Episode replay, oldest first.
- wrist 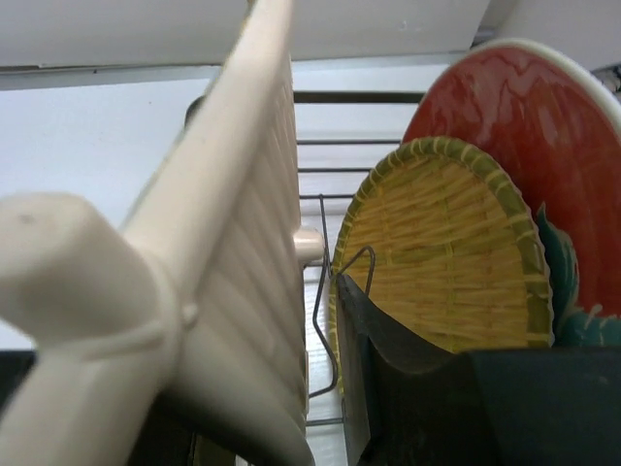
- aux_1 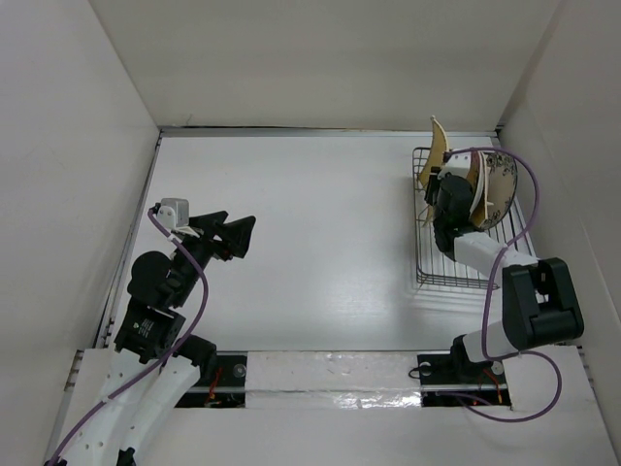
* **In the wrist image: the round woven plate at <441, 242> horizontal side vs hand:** right
